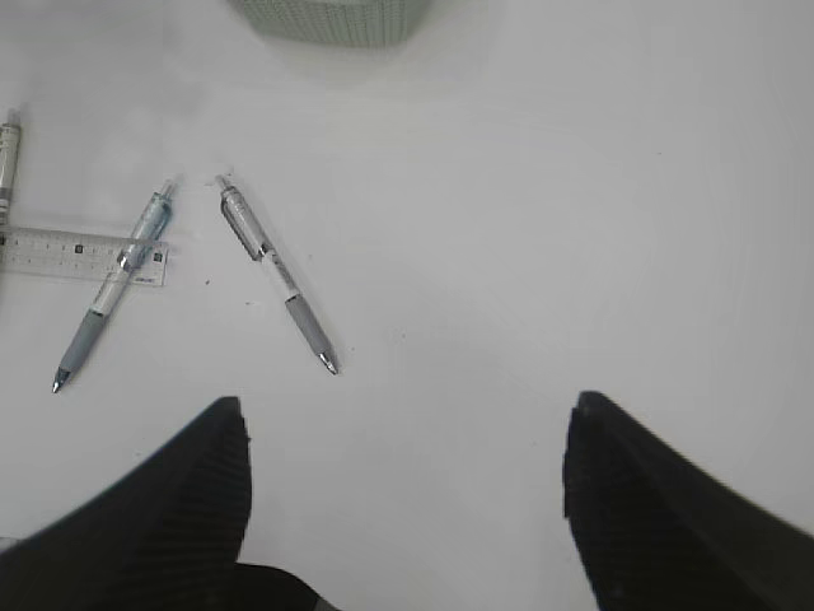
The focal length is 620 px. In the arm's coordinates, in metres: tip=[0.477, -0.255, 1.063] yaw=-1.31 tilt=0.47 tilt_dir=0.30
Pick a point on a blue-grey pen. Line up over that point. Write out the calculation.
Blue-grey pen: at (154, 219)
Spot straight below the gripper: (403, 342)
Offset right in the picture ≈ -0.160 m
Offset up in the picture ≈ 0.081 m
Picture right, in the arm's axes = (cos(yaw), sin(yaw)) = (cos(-1.31), sin(-1.31)) = (0.258, -0.966)
Picture up, in the arm's axes = (-sin(yaw), cos(yaw)) = (0.966, 0.258)
Move = offset right · picture right + offset up · picture up = -0.160 · (0.258, -0.966) + 0.081 · (0.966, 0.258) = (0.037, 0.175) m
New position = tip + move = (0.477, -0.255) + (0.037, 0.175) = (0.514, -0.080) m
Distance to move = √(0.037² + 0.175²) = 0.179 m
Lined up to begin with (within 0.02 m)? 0.179 ≥ 0.02, so no
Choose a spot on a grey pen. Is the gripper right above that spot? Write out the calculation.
Grey pen: at (244, 223)
Spot straight below the gripper: (403, 342)
Offset right in the picture ≈ -0.101 m
Offset up in the picture ≈ 0.078 m
Picture right, in the arm's axes = (cos(yaw), sin(yaw)) = (cos(-1.31), sin(-1.31)) = (0.258, -0.966)
Picture up, in the arm's axes = (-sin(yaw), cos(yaw)) = (0.966, 0.258)
Move = offset right · picture right + offset up · picture up = -0.101 · (0.258, -0.966) + 0.078 · (0.966, 0.258) = (0.049, 0.118) m
New position = tip + move = (0.477, -0.255) + (0.049, 0.118) = (0.526, -0.137) m
Distance to move = √(0.049² + 0.118²) = 0.128 m
Lined up (within 0.02 m)? 0.128 ≥ 0.02, so no
